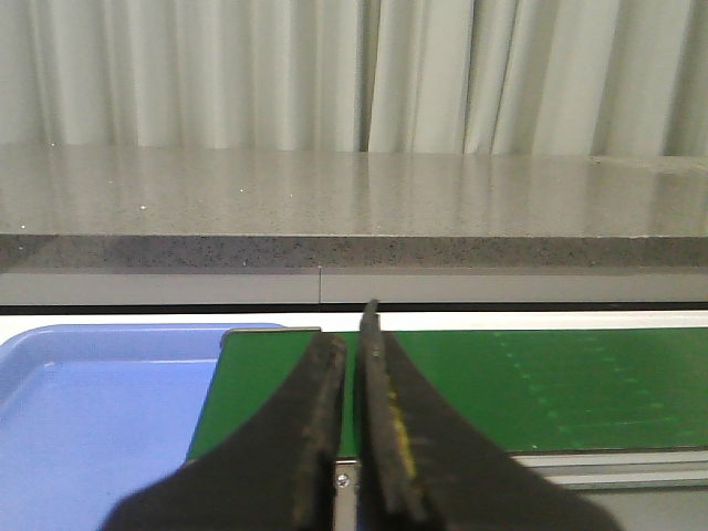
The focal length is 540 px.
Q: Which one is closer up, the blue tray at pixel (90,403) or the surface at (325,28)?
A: The blue tray at pixel (90,403).
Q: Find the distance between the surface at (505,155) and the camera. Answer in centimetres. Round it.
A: 120 centimetres.
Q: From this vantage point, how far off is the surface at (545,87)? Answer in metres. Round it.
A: 1.17 metres.
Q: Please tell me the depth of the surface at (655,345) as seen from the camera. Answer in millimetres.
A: 439 millimetres.
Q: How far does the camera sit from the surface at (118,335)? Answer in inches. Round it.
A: 21 inches.
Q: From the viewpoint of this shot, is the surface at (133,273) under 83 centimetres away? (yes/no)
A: Yes.
